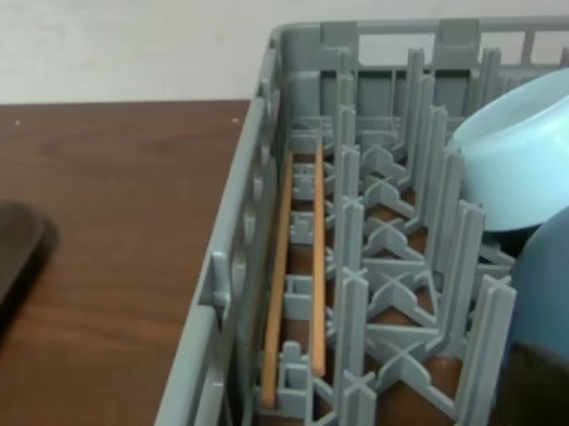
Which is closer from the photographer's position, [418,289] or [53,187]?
[418,289]

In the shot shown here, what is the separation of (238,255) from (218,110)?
35.2 centimetres

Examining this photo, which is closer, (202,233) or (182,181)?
(202,233)

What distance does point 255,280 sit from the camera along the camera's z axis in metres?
0.298

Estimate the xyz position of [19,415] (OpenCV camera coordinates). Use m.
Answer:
(-0.135, 0.104, 0.291)

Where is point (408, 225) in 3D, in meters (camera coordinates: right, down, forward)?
(0.079, 0.008, 0.407)

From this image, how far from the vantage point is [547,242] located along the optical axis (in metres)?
0.260

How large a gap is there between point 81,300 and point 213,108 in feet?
0.958

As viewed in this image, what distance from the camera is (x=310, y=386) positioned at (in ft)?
0.945

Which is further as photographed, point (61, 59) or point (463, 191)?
point (61, 59)

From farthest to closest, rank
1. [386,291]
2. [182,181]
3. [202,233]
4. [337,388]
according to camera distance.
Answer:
[182,181], [202,233], [386,291], [337,388]

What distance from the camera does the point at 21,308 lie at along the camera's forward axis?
1.166 ft

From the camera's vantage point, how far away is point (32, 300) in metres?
0.362

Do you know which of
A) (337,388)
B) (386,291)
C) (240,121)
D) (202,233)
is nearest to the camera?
(337,388)

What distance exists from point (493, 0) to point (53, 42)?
429mm

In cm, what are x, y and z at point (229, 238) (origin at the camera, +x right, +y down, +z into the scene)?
(-2.4, 1.1, 25.0)

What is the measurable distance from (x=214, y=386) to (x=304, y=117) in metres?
0.350

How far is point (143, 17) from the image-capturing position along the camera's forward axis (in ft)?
1.874

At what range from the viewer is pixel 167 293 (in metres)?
0.370

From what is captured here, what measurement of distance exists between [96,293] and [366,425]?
21.9cm

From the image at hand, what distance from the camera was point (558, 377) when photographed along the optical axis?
8.7 cm

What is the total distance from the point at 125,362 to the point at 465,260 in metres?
0.185

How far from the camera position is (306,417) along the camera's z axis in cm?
27.6
